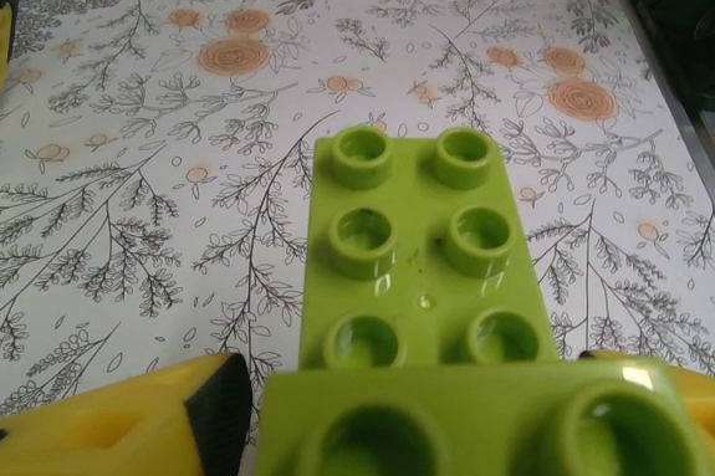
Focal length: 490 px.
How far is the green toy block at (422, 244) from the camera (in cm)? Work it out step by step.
Real span: about 3.8 cm
Endpoints: (308, 249), (524, 241)
Span in the image = sqrt((524 - 308)^2 + (249 - 241)^2) = 216 px
Distance from the camera = focal length * real span / span in the image = 490 * 3.8 / 216 = 8.6 cm
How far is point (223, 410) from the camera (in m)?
0.082
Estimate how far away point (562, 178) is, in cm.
23.3
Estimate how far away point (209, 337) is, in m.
0.166
